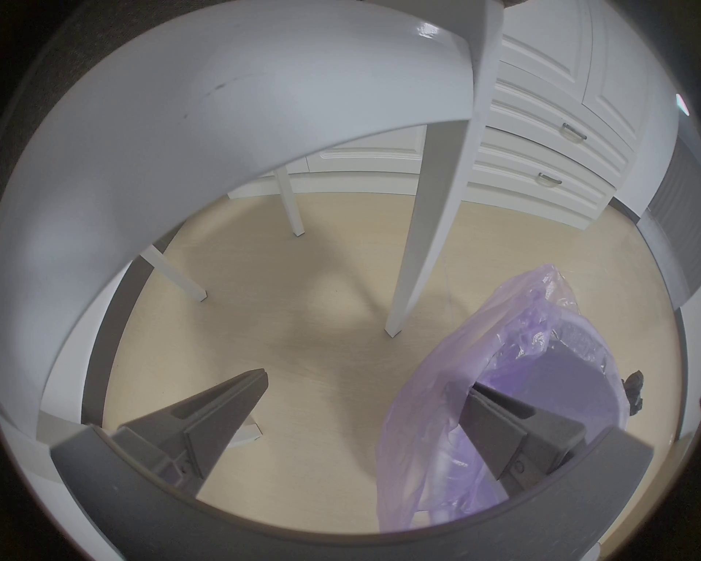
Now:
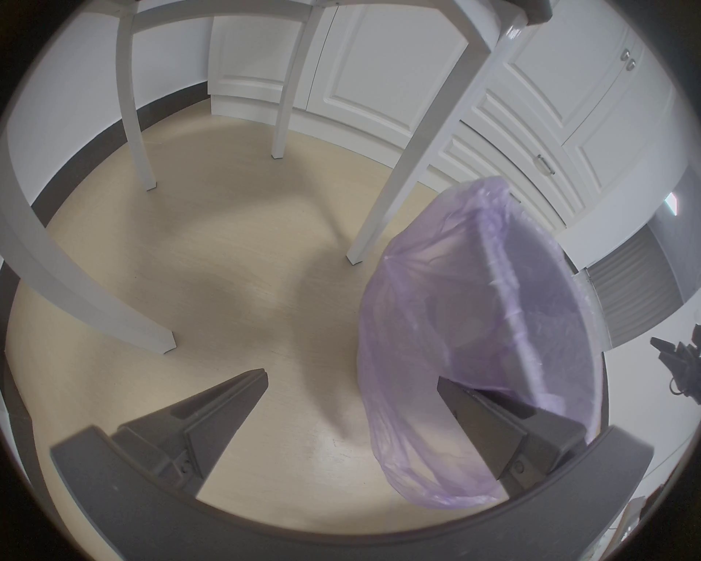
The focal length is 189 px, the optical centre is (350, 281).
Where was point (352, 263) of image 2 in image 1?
[391, 336]
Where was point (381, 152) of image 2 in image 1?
[396, 184]
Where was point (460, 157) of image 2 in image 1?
[479, 159]
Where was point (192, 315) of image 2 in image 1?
[268, 410]
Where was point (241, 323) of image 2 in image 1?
[307, 412]
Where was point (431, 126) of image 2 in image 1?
[419, 243]
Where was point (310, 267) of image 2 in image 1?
[353, 351]
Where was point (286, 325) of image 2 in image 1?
[342, 408]
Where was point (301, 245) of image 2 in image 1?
[341, 330]
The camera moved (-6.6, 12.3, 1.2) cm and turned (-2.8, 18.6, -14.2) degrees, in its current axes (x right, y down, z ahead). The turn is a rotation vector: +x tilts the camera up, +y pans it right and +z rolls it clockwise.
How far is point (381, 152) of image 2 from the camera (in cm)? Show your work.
Match in image 1: (396, 184)
Lens distortion: too large to triangulate
Depth by eye ≈ 57.5 cm
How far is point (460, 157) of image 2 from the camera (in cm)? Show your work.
Match in image 1: (479, 159)
Lens distortion: too large to triangulate
Depth by eye ≈ 51.2 cm
